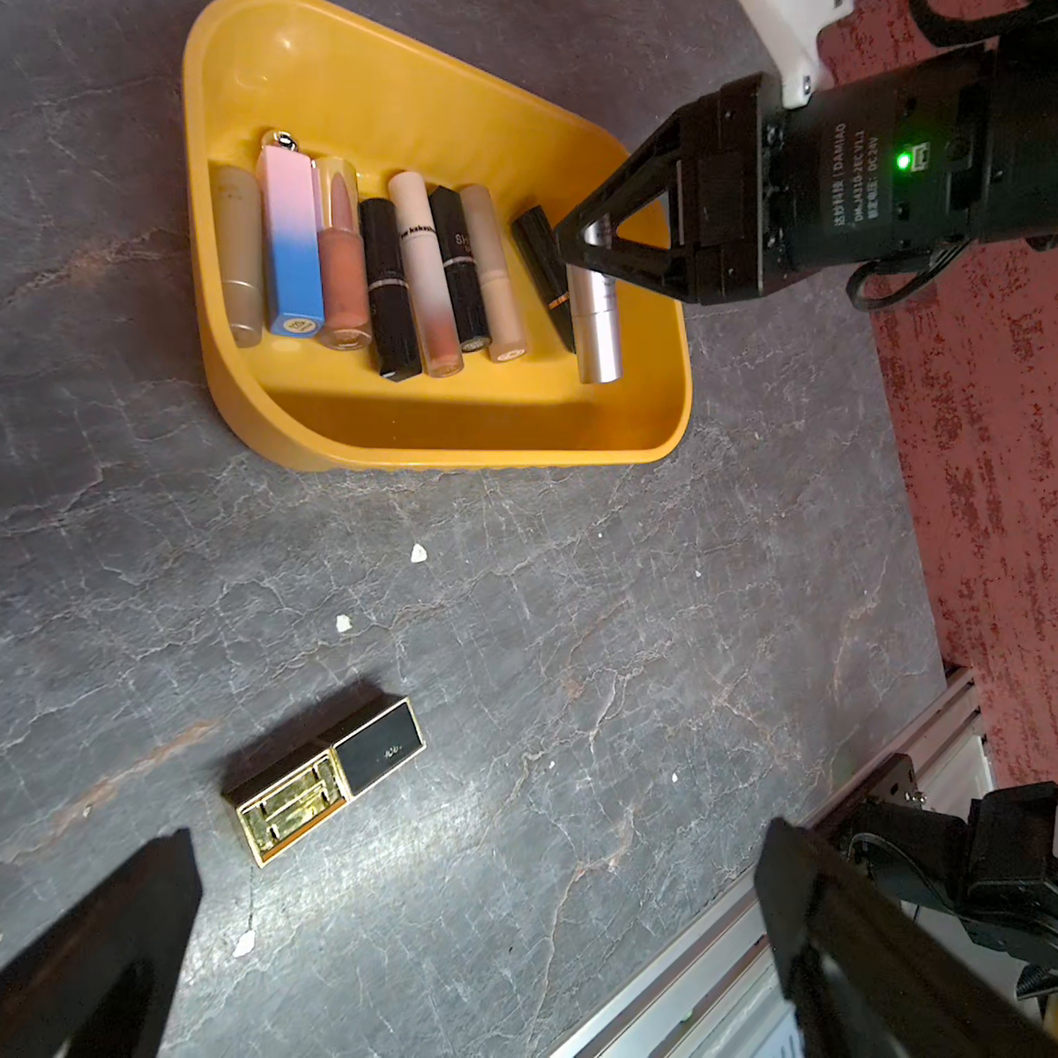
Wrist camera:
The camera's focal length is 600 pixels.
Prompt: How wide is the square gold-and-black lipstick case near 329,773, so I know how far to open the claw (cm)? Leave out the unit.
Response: 2.7

